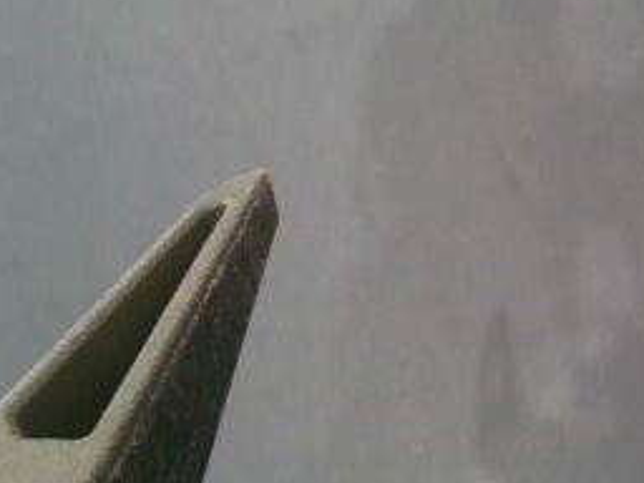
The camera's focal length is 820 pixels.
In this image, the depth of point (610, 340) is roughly 315 mm.
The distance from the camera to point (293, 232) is 367 mm.
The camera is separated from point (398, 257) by 349 mm.
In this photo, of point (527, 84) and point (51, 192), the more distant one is point (51, 192).
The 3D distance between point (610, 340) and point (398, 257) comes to 95 mm.
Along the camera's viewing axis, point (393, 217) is 351 mm out.
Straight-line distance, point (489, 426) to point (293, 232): 118 mm.
